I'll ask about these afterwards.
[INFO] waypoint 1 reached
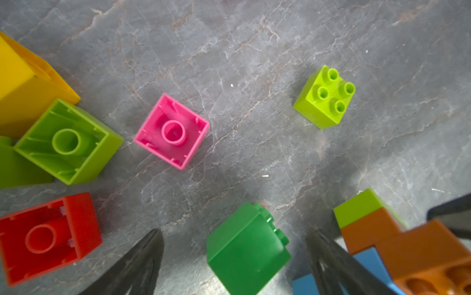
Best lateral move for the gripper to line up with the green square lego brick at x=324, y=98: right.
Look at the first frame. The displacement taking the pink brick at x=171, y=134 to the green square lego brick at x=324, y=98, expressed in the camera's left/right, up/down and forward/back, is 10.5cm right, 2.4cm up and 1.1cm forward.
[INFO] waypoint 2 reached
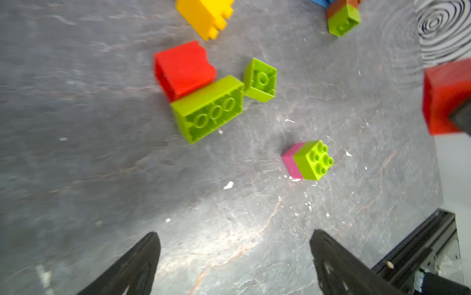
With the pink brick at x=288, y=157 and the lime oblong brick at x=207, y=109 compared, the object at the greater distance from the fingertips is the pink brick.
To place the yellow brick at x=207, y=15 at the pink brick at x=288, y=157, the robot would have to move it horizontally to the right in the image.
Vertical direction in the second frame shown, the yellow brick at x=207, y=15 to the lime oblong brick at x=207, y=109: down.
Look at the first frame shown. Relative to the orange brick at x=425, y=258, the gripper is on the left.
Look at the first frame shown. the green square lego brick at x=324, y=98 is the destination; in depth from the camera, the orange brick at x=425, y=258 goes farther
